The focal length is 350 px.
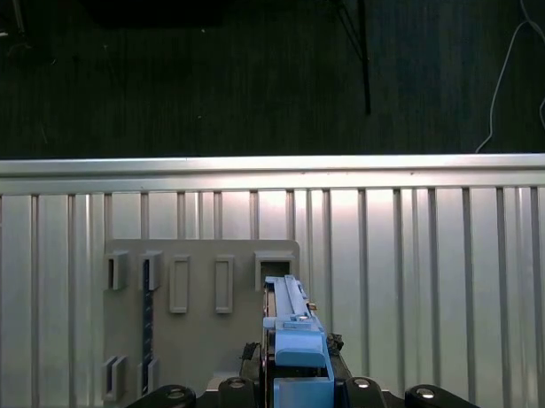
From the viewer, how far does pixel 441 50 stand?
1.27 metres

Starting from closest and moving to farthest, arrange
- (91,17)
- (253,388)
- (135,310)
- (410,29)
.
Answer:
(253,388)
(135,310)
(91,17)
(410,29)

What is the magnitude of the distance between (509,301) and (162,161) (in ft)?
1.36

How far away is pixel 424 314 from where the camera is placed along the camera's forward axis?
0.38m

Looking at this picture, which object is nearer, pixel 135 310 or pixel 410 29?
pixel 135 310

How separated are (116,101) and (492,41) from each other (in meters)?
1.36

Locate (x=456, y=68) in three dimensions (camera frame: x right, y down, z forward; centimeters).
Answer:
(66.5, -48.9, 126.7)

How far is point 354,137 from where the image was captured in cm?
122.3

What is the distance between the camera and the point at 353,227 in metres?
0.39

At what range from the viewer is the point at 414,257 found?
0.39m

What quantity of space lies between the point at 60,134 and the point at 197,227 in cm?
106.0

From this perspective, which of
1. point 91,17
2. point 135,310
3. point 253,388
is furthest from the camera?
point 91,17

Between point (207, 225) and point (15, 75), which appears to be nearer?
point (207, 225)

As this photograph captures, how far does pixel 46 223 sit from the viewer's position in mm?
373

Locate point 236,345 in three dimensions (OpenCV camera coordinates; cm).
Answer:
(-3.8, 15.0, 36.6)

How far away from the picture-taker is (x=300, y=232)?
0.38 metres

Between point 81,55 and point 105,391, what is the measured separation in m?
1.21

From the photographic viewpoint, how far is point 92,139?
1184 millimetres

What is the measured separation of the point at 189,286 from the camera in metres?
0.37

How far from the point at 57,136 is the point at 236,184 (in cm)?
107.8

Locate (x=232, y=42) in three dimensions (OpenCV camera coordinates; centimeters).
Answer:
(-13.8, -55.8, 121.9)

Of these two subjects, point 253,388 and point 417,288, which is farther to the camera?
point 417,288

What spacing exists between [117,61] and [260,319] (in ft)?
3.78
